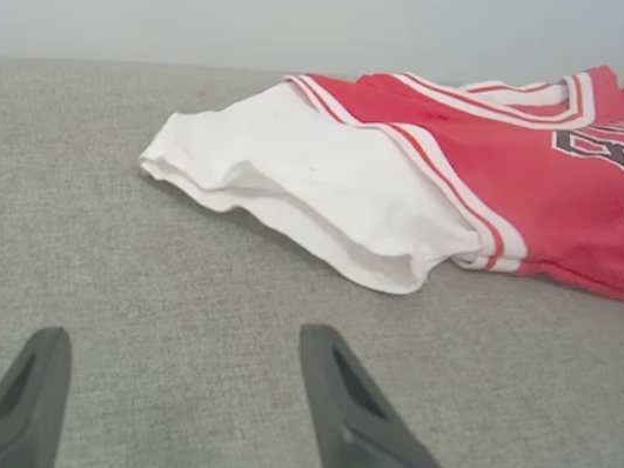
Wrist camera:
[request] Between the point at 19,213 and the point at 295,285, how far is it?
1: 22.5 cm
2: 10.8 cm
3: 5.2 cm
4: 47.0 cm
[reply] 2
[request] Between the point at 158,228 and the point at 128,129, how far is it?
1: 7.4 cm
2: 4.8 cm
[reply] 1
[request] Between the point at 552,59 and the point at 198,135, how far is it?
1: 58.2 cm
2: 37.5 cm
[reply] 1
[request] Is it more than 14 cm from the camera to the point at 158,228?
1: No
2: Yes
[reply] 2
[request] Tell me how far into the scene the point at 128,129 sits, measured from the camera.
1: 124.8 cm
2: 269.8 cm
3: 57.7 cm
4: 26.7 cm
[reply] 4
[request] Answer this for the image: the point at 198,135 closer to the camera than the point at 19,213?
1: No
2: Yes
[reply] 1
[request] How far into the scene is the point at 393,45, counting from the camera?
1: 267.4 cm
2: 128.1 cm
3: 61.4 cm
[reply] 3
